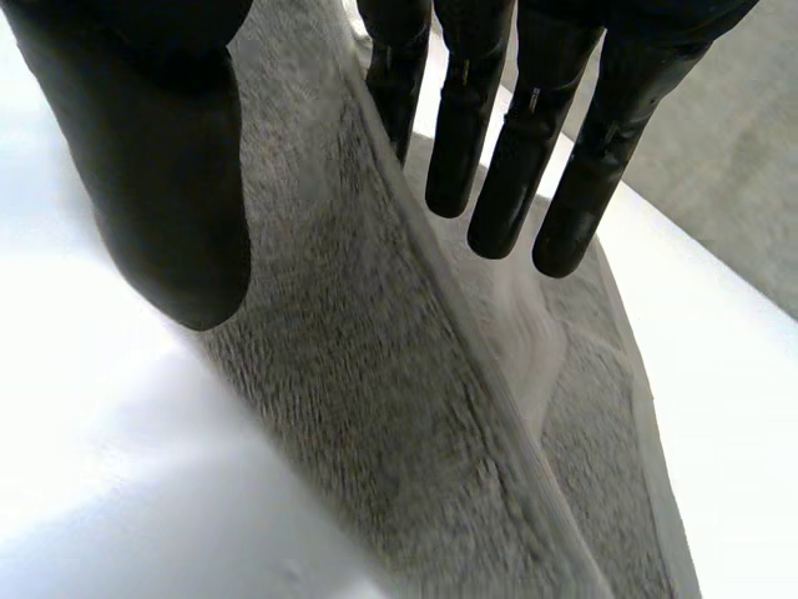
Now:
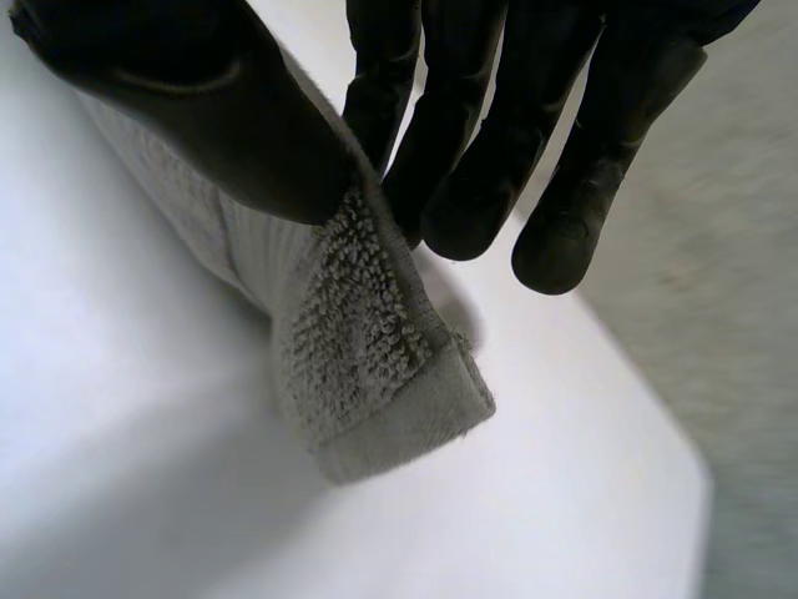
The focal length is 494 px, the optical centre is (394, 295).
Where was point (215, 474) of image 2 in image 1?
out of view
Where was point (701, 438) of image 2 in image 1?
out of view
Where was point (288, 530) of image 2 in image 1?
out of view
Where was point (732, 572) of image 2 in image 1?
out of view
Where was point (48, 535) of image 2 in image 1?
out of view
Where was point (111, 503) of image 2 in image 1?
out of view
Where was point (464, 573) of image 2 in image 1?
out of view
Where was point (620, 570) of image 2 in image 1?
out of view
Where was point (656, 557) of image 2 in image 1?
out of view
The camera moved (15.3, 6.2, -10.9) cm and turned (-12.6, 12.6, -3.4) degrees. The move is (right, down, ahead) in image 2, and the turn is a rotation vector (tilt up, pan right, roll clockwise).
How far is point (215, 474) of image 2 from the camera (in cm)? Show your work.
Match in image 1: out of view, so can't triangulate
Depth by eye ≈ 25.2 cm
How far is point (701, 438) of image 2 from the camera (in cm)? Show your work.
Match in image 1: out of view, so can't triangulate
Depth by eye ≈ 64.7 cm
